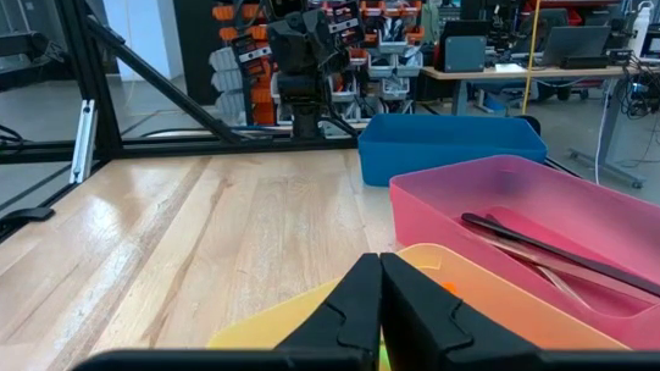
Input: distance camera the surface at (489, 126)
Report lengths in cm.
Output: 66.6 centimeters.
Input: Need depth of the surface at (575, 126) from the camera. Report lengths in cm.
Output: 387.7 centimeters.
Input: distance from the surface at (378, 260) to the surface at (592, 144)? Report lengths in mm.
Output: 3938 millimeters.
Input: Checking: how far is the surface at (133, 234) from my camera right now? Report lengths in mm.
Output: 469 millimeters.
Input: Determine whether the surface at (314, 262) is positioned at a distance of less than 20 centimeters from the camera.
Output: No.
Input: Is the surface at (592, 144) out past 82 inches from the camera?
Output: Yes.
